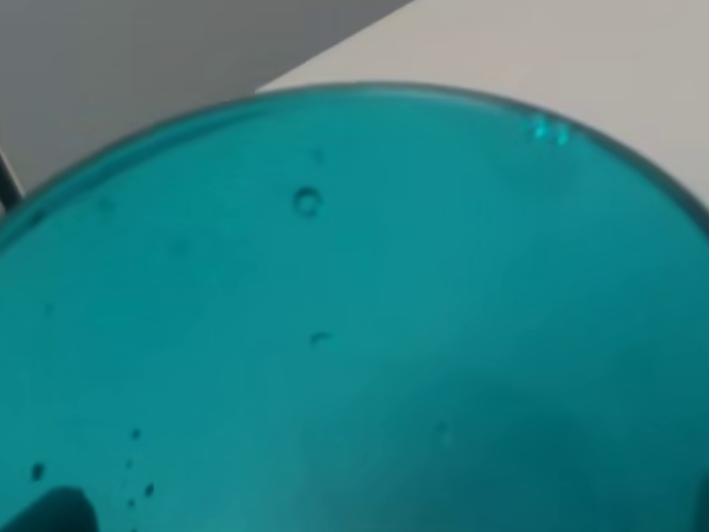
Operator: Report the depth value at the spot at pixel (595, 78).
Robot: 0.262 m
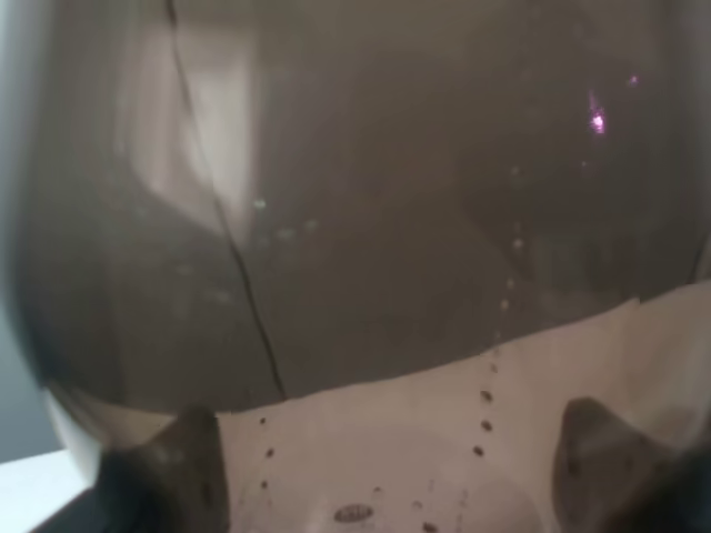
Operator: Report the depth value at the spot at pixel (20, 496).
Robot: 0.322 m
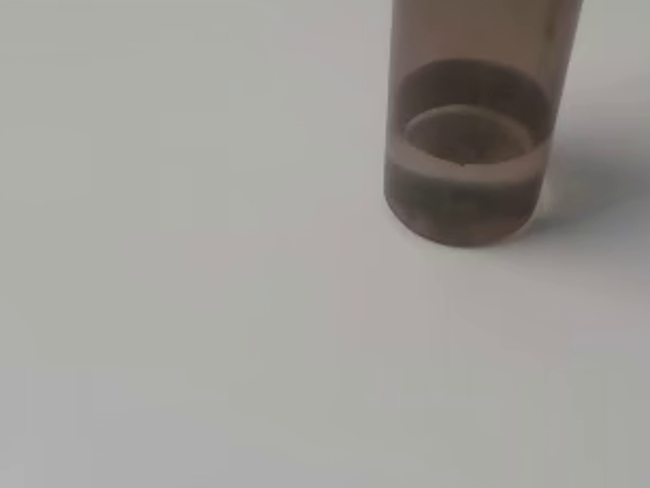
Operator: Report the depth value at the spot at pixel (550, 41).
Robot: 0.453 m
